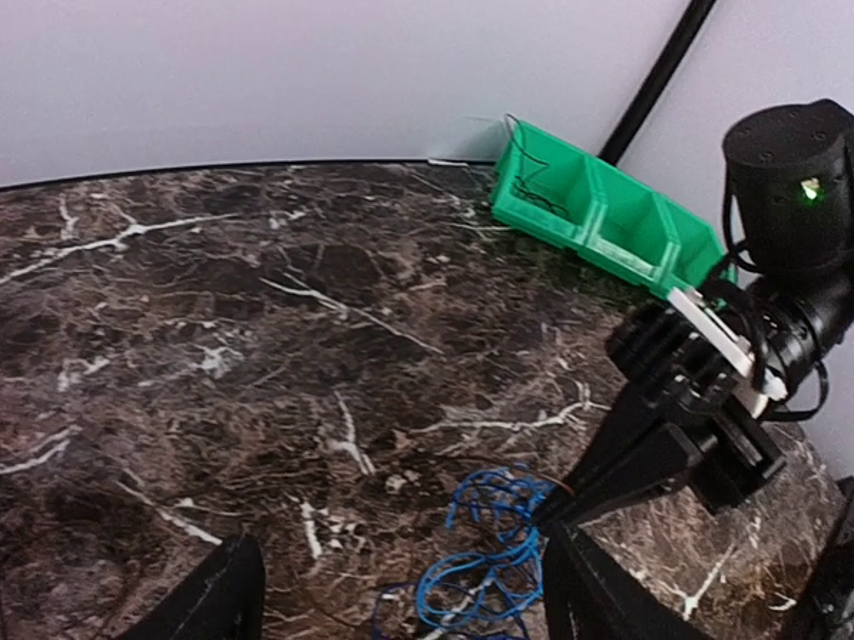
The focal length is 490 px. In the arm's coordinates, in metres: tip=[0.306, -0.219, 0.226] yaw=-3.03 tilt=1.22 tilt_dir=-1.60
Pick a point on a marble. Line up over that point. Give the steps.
Marble: at (272, 352)
Spot straight below the gripper: (277, 634)
Error right in the picture: about -0.027 m
Error up in the picture: about 0.205 m
Picture right, in the arm's axes = (cos(yaw), sin(yaw)) = (cos(-3.03), sin(-3.03)) = (-0.994, -0.111)
Picture up, in the arm's axes = (-sin(yaw), cos(yaw)) = (0.111, -0.994)
Move = error right * picture right + error up * picture up = -0.027 * (-0.994, -0.111) + 0.205 * (0.111, -0.994) = (0.050, -0.201) m
Goal = tip + move = (0.306, -0.219) + (0.050, -0.201) = (0.356, -0.420) m
Distance to move = sqrt(0.050^2 + (-0.201)^2) = 0.207 m
Already lined up (within 0.02 m)? 0.207 >= 0.02, so no
